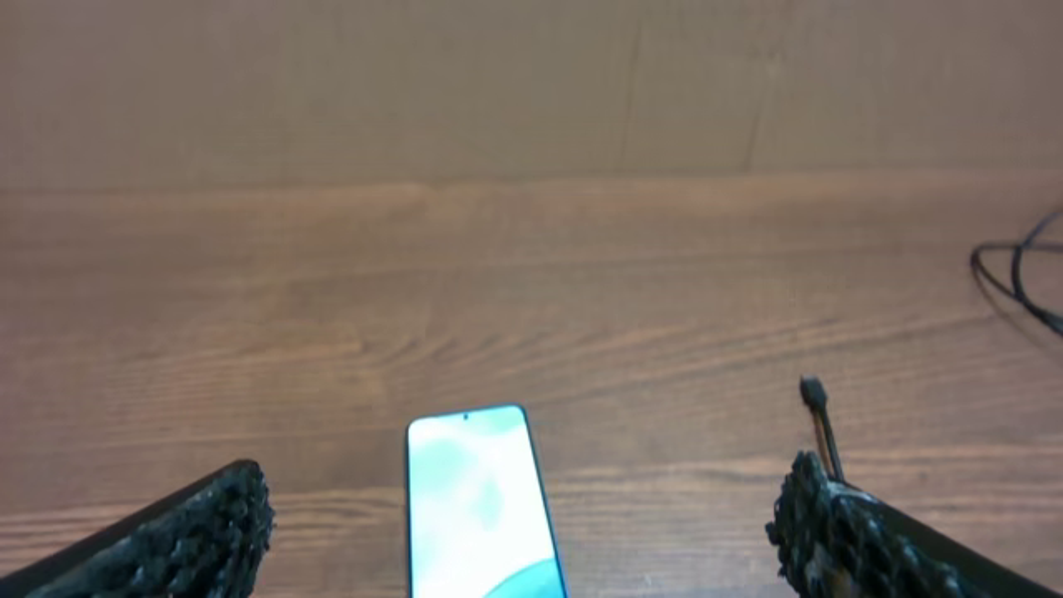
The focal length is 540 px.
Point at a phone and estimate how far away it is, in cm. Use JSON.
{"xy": [482, 530], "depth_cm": 27.9}
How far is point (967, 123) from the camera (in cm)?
61.6
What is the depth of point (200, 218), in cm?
53.4
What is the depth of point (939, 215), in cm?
55.5
